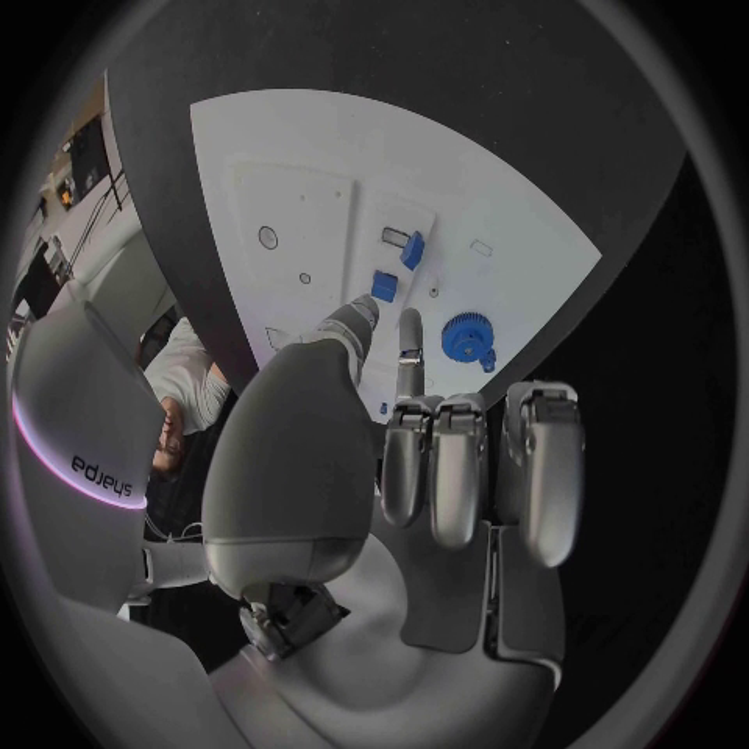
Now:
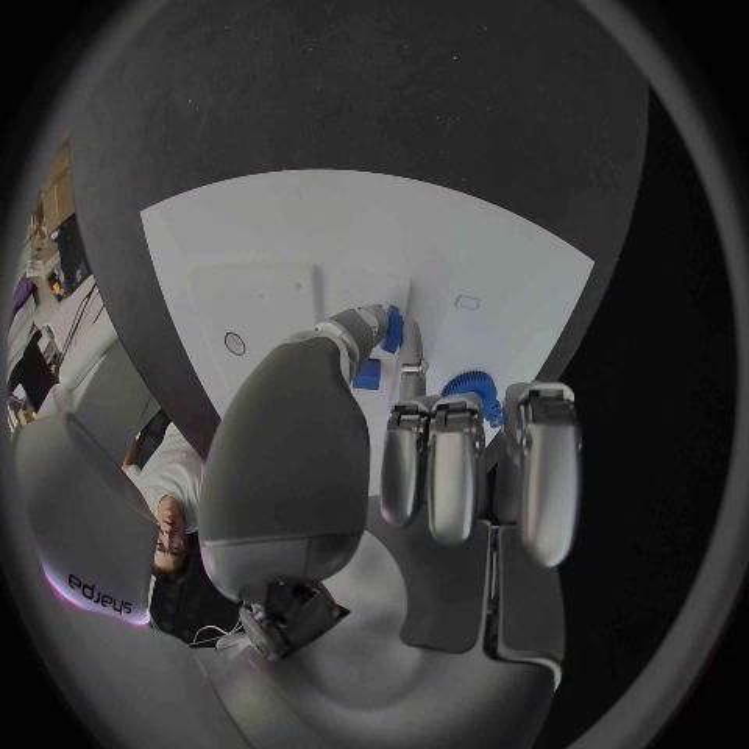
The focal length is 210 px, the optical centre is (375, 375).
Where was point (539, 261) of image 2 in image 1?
[551, 235]
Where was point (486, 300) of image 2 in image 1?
[498, 252]
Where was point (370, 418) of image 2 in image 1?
[379, 332]
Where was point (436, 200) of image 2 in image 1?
[469, 153]
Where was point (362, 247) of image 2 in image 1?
[399, 175]
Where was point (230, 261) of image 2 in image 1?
[275, 161]
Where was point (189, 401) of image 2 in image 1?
[207, 294]
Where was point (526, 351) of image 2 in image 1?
[527, 312]
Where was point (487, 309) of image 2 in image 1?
[498, 260]
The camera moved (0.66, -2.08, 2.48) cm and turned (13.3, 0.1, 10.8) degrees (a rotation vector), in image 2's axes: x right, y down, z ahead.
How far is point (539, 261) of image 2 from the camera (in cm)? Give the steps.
In image 1: (551, 235)
Lens distortion: too large to triangulate
Depth by eye ≈ 12.6 cm
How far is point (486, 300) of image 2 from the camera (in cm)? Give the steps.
In image 1: (498, 252)
Lens distortion: too large to triangulate
Depth by eye ≈ 14.8 cm
